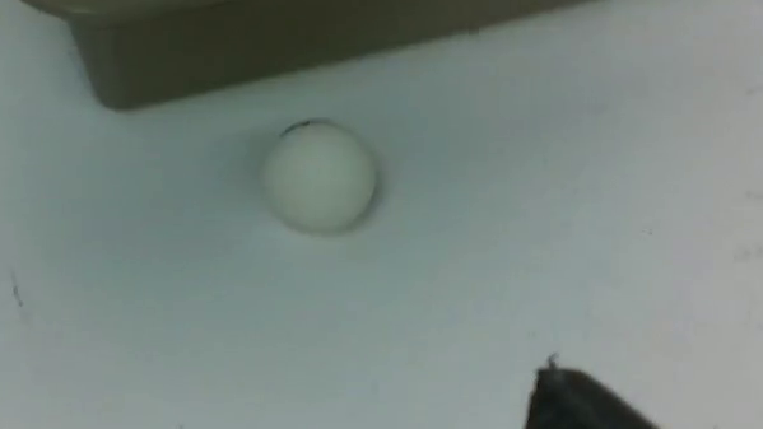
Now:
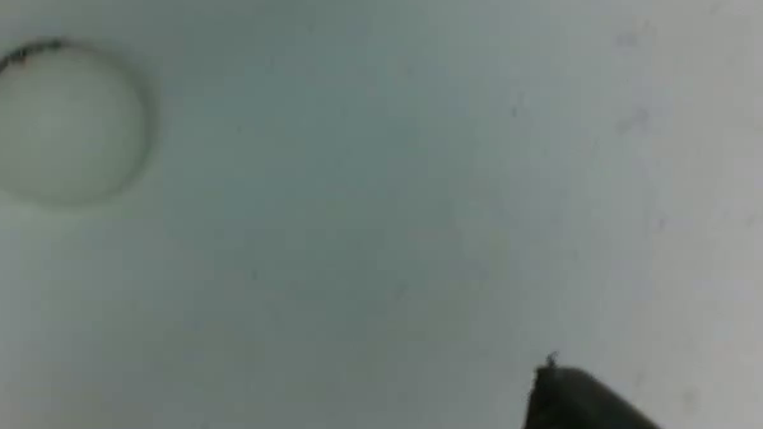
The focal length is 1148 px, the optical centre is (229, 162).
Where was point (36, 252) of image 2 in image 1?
[286, 260]
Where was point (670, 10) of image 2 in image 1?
out of view
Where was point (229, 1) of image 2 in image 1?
[444, 130]
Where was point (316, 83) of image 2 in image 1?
[499, 189]
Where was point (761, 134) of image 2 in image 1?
out of view
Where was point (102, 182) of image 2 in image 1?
[336, 226]
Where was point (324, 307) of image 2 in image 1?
[480, 329]
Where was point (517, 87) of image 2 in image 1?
[659, 214]
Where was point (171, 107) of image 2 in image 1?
[391, 189]
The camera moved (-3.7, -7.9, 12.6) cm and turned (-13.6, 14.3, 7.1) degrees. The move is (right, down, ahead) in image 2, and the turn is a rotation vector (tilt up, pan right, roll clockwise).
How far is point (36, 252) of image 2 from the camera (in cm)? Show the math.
Match in image 1: (286, 260)
Lens distortion: small
Corrected for the turn = (286, 260) rotated by (13.6, -14.3, -7.1) degrees = (-10, -5)
Disparity in y = -5 - 252 = -257 px
Pixels from centre = -5 - 162 = -167 px
Depth = (focal length * move down - pixels from centre * move ahead) / disparity = (1148 * (-7.9) - (-167) * 12.6) / (-257) = (-9069.2 - (-2104.2)) / (-257) = -6965 / (-257) = 27.1 cm
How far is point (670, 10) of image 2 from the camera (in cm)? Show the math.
Match in image 1: out of view, so can't triangulate
Depth: about 36.3 cm
